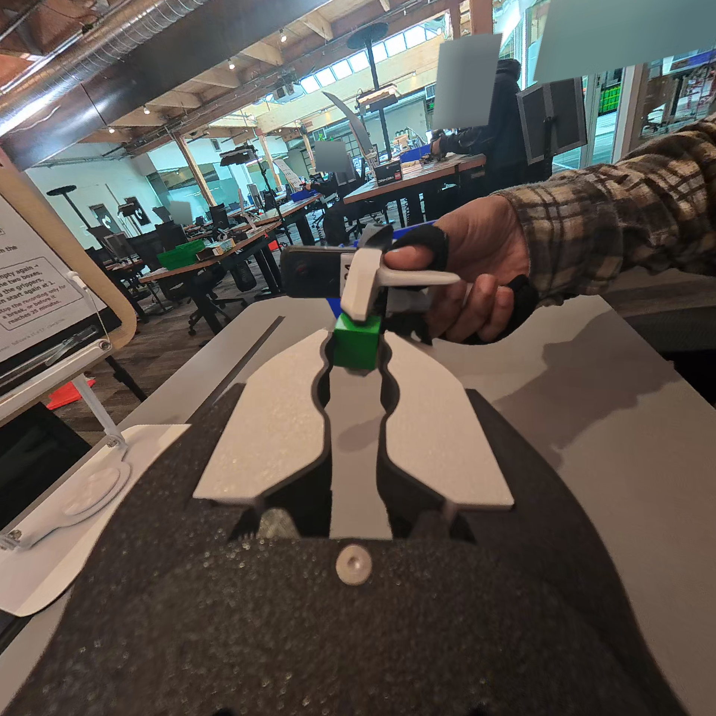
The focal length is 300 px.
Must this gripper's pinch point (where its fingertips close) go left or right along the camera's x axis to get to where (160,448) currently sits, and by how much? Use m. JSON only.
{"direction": "left", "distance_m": 0.272}

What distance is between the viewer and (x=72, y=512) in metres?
0.348

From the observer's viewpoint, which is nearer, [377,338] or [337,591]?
[337,591]

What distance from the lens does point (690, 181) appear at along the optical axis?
222 mm

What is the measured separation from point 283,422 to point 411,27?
7.406 metres

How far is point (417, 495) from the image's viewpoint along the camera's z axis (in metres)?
0.068

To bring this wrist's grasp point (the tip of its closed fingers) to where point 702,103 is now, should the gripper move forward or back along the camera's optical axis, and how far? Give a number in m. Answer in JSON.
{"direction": "forward", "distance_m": 2.252}

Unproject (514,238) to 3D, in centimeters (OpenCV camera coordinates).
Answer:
(11.7, -8.9, 22.4)

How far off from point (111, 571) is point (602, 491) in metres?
0.288

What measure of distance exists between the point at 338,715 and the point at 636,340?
17.24 inches

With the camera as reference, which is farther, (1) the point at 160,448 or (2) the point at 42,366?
(1) the point at 160,448

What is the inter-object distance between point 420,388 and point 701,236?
30.6 centimetres

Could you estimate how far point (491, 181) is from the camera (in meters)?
1.638

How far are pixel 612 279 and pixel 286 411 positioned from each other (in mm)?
295

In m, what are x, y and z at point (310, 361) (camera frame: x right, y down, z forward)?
(-0.017, 0.001, 0.105)

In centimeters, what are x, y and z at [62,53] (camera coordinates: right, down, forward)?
(-325.1, -335.3, 330.4)

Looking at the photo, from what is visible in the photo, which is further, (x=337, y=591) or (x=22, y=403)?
(x=22, y=403)

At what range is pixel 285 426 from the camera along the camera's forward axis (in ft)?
0.260

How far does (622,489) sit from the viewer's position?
0.220m

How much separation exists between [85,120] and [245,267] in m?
3.439

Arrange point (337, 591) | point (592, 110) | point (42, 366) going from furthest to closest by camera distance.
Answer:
point (592, 110)
point (42, 366)
point (337, 591)

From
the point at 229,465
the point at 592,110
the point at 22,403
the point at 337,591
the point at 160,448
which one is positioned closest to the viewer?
the point at 337,591

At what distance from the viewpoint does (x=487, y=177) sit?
5.274 ft

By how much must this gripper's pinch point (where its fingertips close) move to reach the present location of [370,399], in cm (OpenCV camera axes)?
(1.7, 6.2, 23.7)

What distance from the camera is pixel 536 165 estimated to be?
1.612 metres

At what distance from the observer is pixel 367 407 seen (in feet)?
1.217

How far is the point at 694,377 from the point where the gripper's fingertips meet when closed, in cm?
54.4
